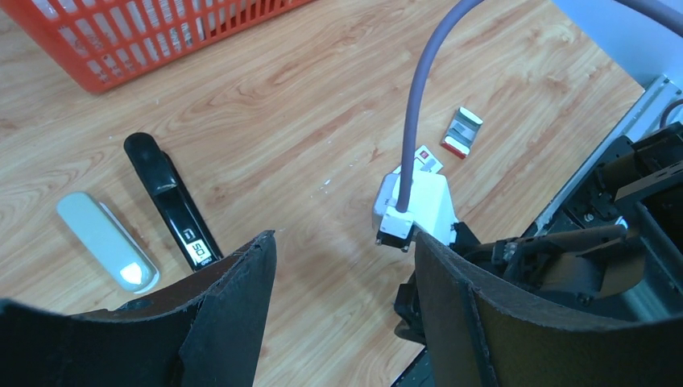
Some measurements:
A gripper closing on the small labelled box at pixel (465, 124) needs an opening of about 3.8 cm.
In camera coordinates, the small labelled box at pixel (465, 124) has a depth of 49.0 cm.
